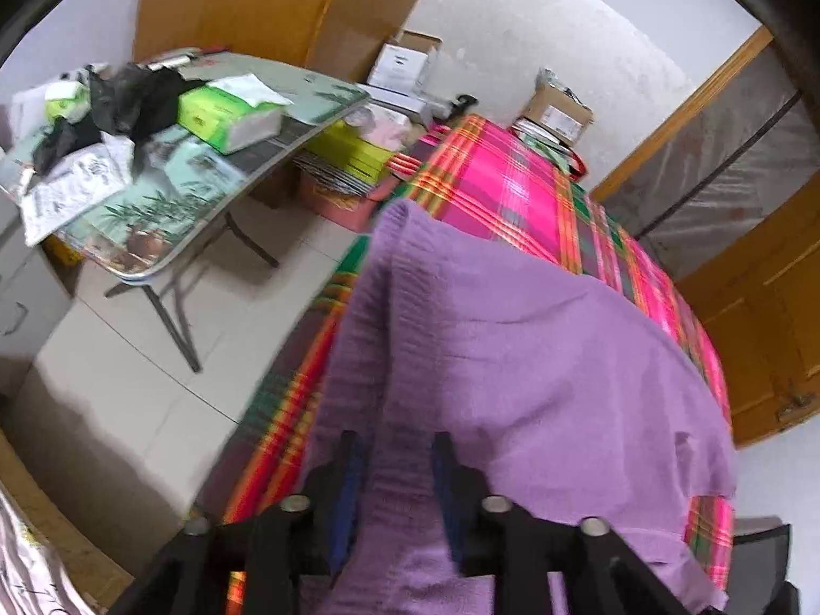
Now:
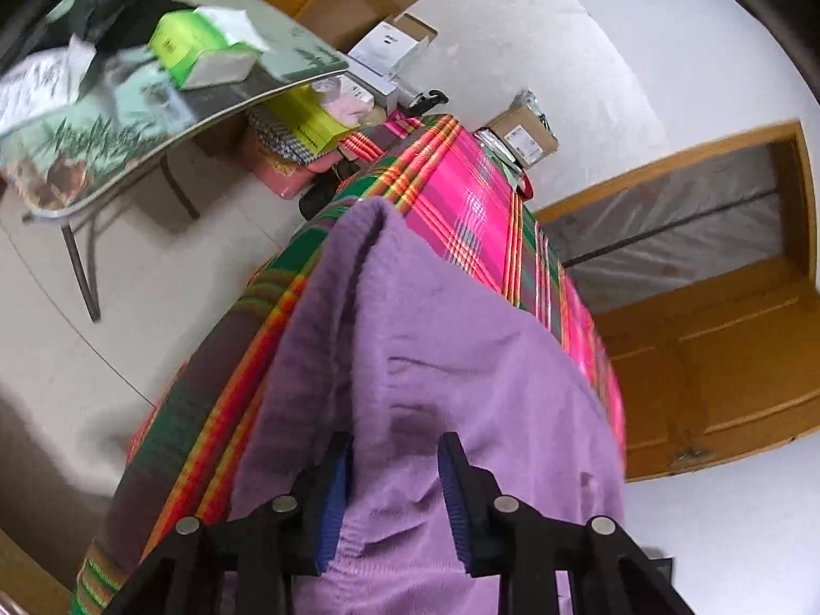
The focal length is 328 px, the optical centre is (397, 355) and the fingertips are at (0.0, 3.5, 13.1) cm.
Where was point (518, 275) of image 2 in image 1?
[576, 245]
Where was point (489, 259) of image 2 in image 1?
[540, 234]
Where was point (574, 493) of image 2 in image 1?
[669, 451]
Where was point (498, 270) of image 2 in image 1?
[551, 242]
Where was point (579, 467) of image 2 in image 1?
[673, 426]
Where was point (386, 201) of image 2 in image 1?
[413, 200]
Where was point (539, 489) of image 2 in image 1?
[629, 449]
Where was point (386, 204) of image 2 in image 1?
[409, 201]
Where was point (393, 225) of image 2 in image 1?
[417, 215]
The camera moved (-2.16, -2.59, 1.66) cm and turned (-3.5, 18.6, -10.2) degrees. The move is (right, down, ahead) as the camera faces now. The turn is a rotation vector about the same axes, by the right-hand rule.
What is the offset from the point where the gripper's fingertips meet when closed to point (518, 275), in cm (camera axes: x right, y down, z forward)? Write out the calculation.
Match in image 1: (576, 245)
Lens distortion: too large to triangulate
Estimated depth ≈ 31.8 cm
Right of the camera ≈ 12.7 cm
Down from the camera ≈ -8.3 cm
Offset = (right, down, depth) - fingertips = (12.7, -8.3, 31.8) - (0.0, 3.5, 13.1) = (12.7, -11.8, 18.7) cm
Between the fingers? no
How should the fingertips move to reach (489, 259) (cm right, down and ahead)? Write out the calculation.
Match in image 1: (540, 234)
Lens distortion: too large to triangulate
Estimated depth ≈ 27.6 cm
Right of the camera ≈ 8.2 cm
Down from the camera ≈ -8.5 cm
Offset = (right, down, depth) - fingertips = (8.2, -8.5, 27.6) - (0.0, 3.5, 13.1) = (8.2, -12.0, 14.5) cm
Between the fingers? no
